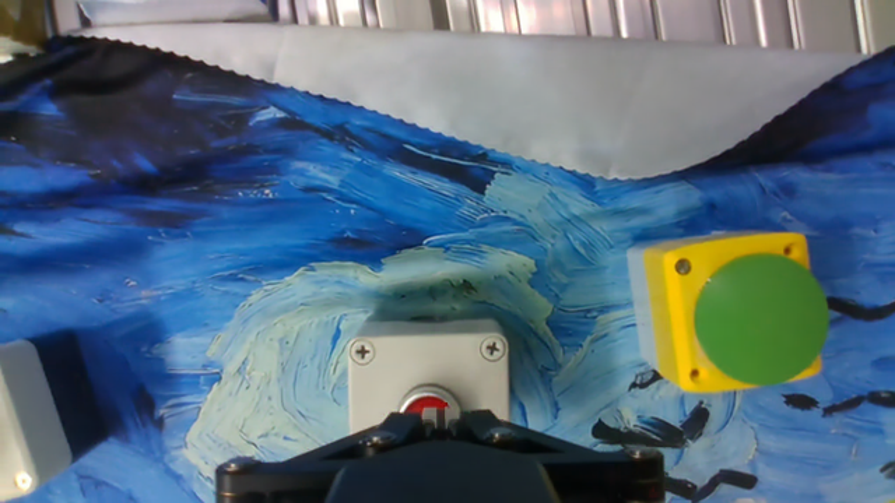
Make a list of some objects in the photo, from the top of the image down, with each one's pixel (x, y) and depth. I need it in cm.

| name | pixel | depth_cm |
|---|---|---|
| blue painted cloth | [211, 243] | 36.3 |
| yellow box with green button | [718, 312] | 28.7 |
| white box with red button | [393, 366] | 28.7 |

